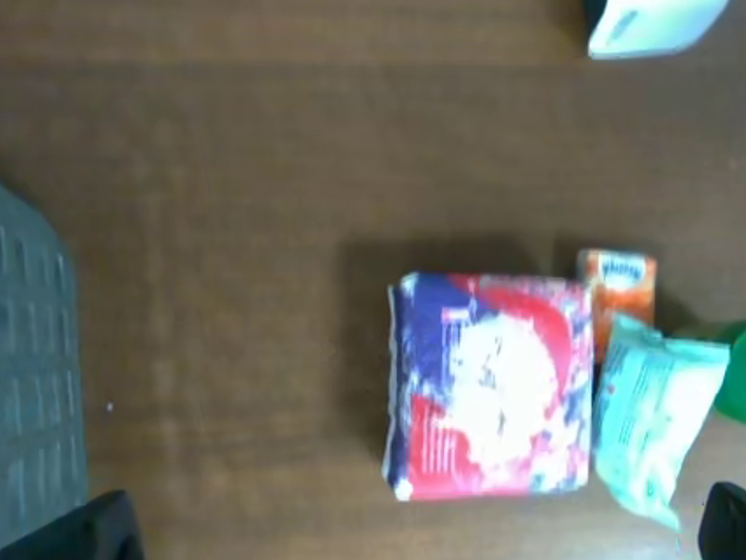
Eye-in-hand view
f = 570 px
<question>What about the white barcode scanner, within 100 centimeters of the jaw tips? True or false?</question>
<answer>true</answer>
